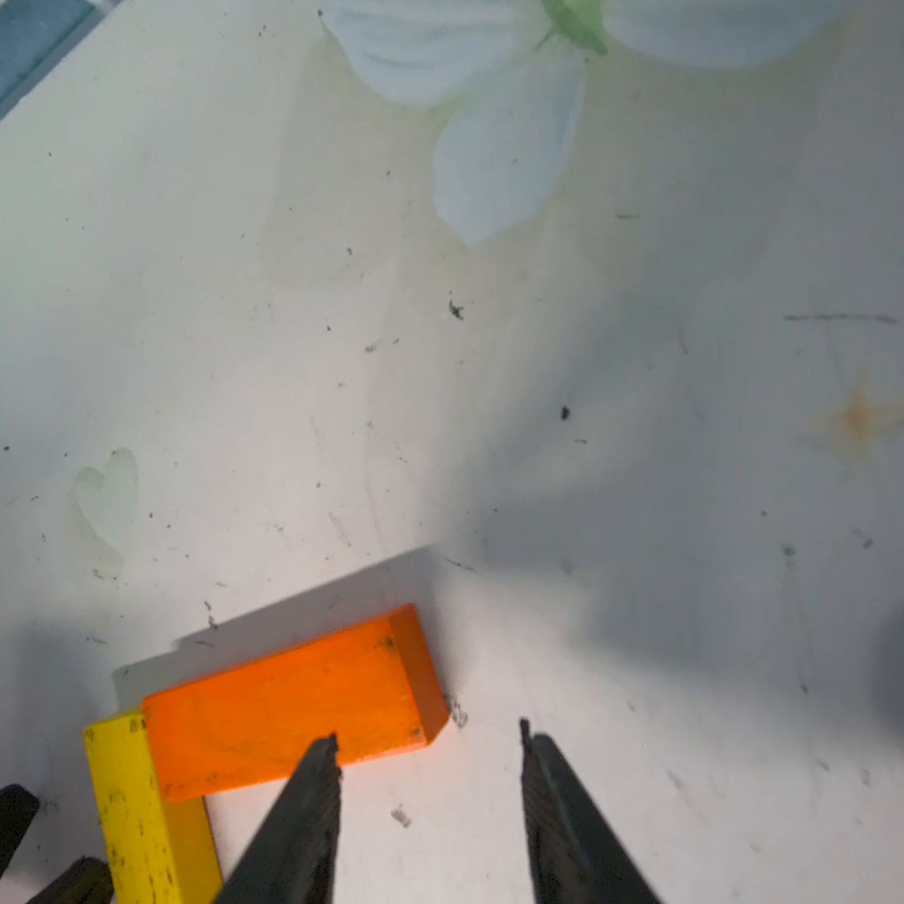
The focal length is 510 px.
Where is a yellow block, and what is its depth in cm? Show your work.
Location: (157, 836)
Edge pixels: (101, 822), (204, 800)
Apparent span = sqrt((204 - 101)**2 + (822 - 800)**2) = 105 px
Actual span ~ 3.2 cm
Depth = focal length * actual span / apparent span = 510 * 3.2 / 105 = 15.5 cm
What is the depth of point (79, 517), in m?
0.187
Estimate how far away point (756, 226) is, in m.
0.100
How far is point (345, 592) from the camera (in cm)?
13.8
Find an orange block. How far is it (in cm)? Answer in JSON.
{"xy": [233, 726], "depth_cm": 13.6}
